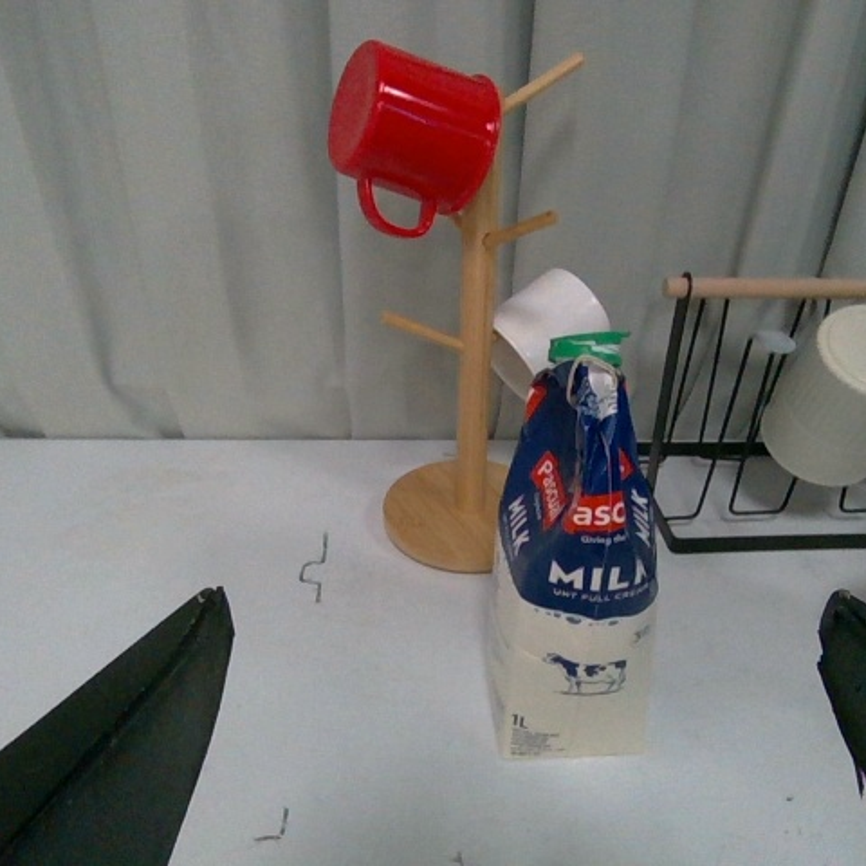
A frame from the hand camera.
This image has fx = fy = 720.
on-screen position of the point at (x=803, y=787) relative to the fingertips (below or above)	below
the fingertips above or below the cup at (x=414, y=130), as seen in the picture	below
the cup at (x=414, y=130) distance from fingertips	12.3 in
